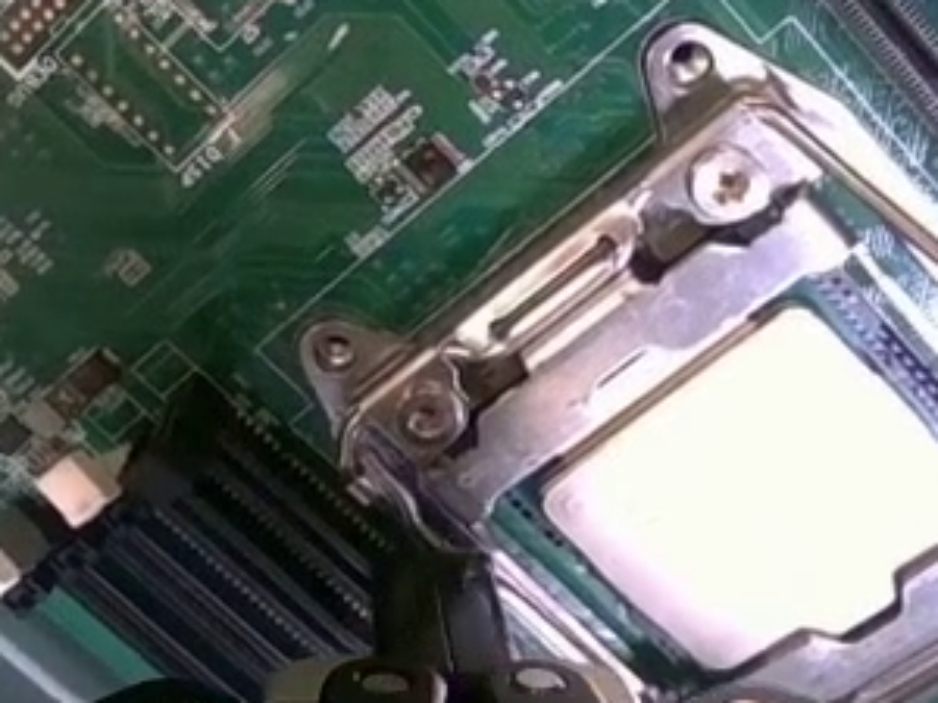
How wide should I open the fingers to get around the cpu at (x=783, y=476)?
4.3 centimeters, roughly.
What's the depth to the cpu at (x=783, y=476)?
The cpu at (x=783, y=476) sits about 15.1 centimeters away.
